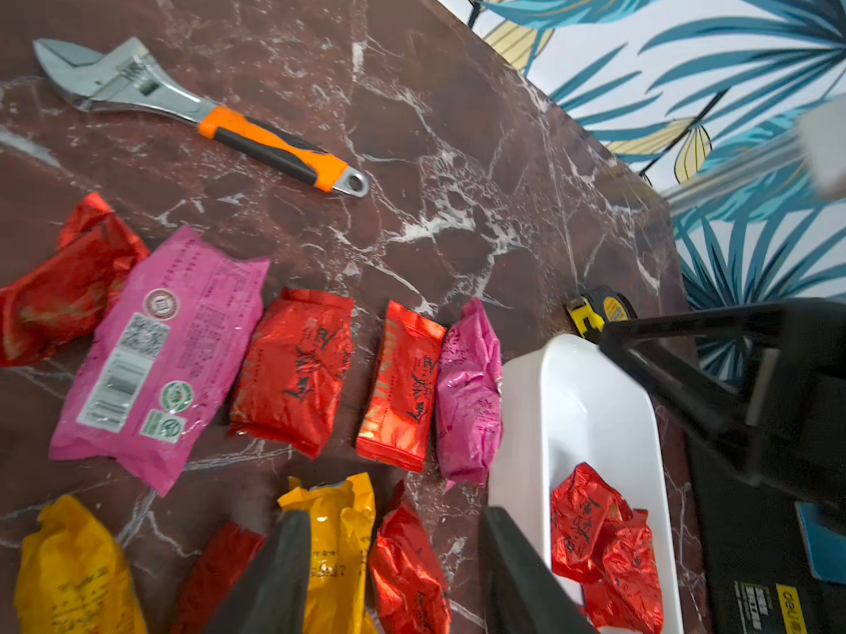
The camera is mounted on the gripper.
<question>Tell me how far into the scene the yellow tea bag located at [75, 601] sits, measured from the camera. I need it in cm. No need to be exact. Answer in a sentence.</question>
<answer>The yellow tea bag located at [75, 601] has a depth from the camera of 13 cm.</answer>
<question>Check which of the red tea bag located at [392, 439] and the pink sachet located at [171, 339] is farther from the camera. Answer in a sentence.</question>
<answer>Of the red tea bag located at [392, 439] and the pink sachet located at [171, 339], the camera is farther from the red tea bag.</answer>
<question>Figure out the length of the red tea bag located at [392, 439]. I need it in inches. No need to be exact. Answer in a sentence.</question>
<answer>The maximum extent of the red tea bag located at [392, 439] is roughly 4 in.</answer>
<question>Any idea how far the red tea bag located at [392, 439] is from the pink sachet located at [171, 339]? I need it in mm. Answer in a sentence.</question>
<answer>The distance separating the red tea bag located at [392, 439] and the pink sachet located at [171, 339] is roughly 149 mm.</answer>
